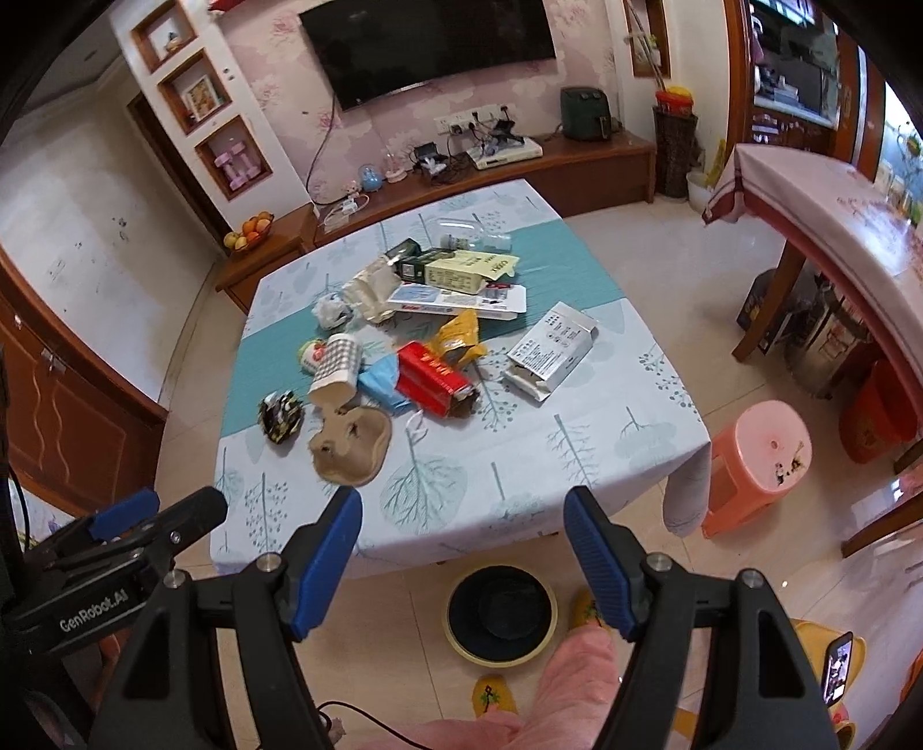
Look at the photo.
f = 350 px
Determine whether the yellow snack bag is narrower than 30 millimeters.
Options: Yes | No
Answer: No
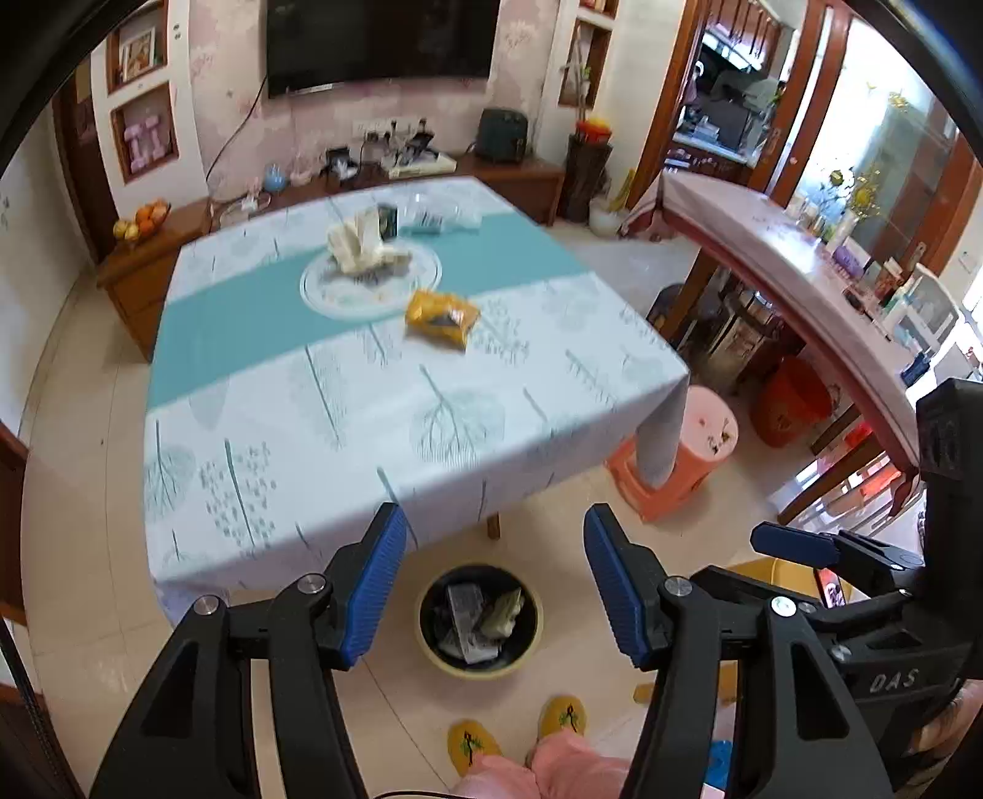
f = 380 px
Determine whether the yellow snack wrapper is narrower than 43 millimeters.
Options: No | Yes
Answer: No
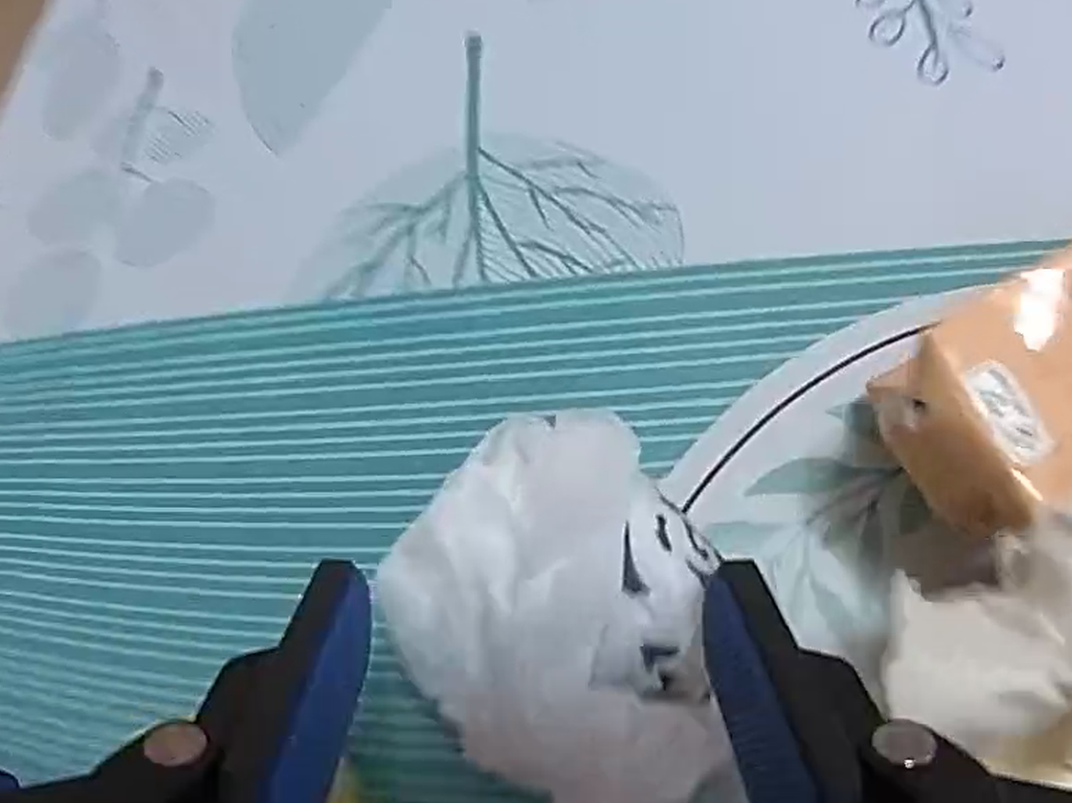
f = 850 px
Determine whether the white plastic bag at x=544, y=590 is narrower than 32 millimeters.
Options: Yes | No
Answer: No
